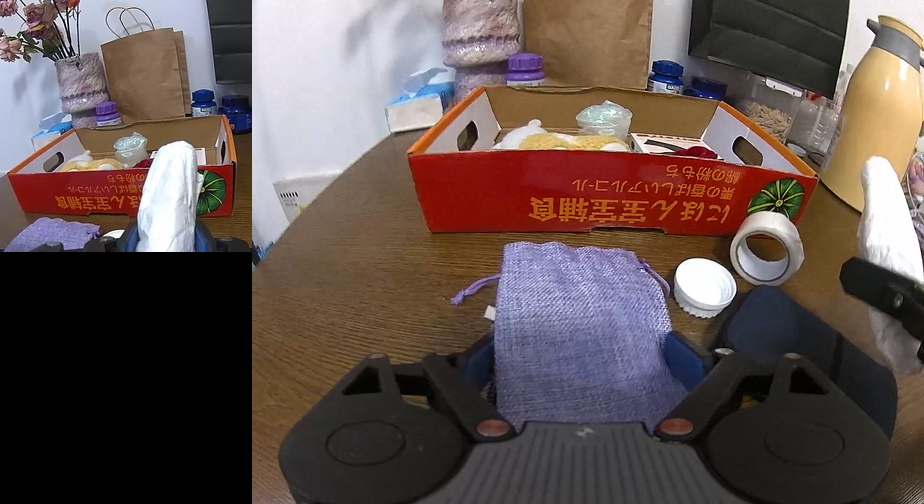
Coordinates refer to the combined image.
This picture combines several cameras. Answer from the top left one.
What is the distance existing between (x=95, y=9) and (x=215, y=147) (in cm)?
51.7

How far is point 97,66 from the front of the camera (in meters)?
0.64

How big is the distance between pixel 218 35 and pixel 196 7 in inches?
6.09

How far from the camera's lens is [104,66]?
2.229 ft

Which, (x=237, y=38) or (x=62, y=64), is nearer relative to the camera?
(x=237, y=38)

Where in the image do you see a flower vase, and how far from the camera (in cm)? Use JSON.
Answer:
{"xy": [81, 87], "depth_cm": 61.8}

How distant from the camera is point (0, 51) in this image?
1.844 feet

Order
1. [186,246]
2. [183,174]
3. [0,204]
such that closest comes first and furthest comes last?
[186,246] < [183,174] < [0,204]

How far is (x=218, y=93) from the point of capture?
1.945ft

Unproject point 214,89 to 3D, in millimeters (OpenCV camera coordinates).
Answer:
(221, -99, 595)

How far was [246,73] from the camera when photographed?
1.459ft

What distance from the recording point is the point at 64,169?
0.36 meters

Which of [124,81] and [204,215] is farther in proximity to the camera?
[124,81]

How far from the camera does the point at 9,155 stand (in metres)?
1.02

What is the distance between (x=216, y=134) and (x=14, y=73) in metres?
0.77

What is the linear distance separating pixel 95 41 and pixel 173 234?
2.208 ft

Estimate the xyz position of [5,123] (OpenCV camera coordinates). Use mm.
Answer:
(-522, -31, 969)

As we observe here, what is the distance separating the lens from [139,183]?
0.900 ft
